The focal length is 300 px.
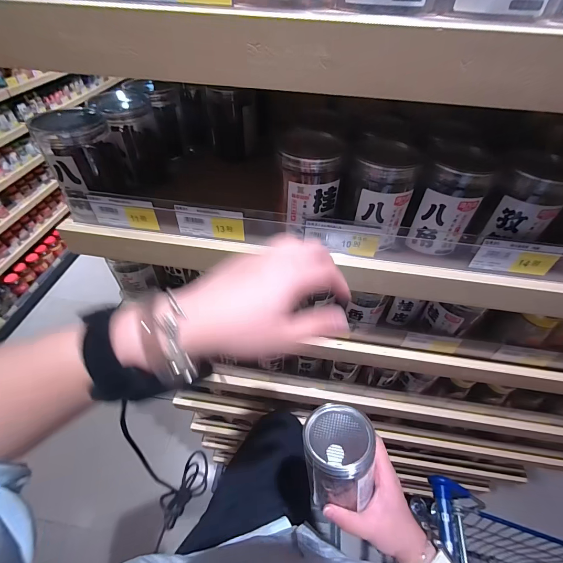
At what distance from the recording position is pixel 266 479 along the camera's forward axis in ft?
1.890

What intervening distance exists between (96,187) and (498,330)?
1.934 feet

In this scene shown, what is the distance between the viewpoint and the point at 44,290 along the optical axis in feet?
6.696

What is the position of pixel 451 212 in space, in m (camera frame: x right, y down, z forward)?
(0.169, -0.068, 0.294)

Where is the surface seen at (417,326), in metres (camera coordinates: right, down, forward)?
(0.221, 0.073, 0.476)

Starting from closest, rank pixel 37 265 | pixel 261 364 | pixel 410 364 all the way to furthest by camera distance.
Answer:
pixel 410 364, pixel 261 364, pixel 37 265

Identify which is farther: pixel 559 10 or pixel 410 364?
pixel 410 364

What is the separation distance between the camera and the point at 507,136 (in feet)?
1.319

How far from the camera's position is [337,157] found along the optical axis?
11.39 inches

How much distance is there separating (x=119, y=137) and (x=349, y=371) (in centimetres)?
52.2

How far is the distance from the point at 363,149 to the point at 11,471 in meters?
0.378

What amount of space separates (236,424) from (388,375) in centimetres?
54.2

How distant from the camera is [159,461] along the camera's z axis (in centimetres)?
145.4

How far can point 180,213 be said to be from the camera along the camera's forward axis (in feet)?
1.090

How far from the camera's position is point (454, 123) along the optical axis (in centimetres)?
35.2

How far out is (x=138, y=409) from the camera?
1.458m

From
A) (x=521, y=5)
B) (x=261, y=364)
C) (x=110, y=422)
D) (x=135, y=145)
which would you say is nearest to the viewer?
(x=521, y=5)

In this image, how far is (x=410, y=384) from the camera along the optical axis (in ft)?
1.869

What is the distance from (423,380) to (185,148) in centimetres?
58.6

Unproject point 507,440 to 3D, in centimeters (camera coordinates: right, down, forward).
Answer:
(50.5, 35.5, 65.2)

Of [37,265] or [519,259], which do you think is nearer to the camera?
[519,259]

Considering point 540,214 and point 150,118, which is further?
point 150,118

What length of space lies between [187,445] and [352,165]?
66.15 inches
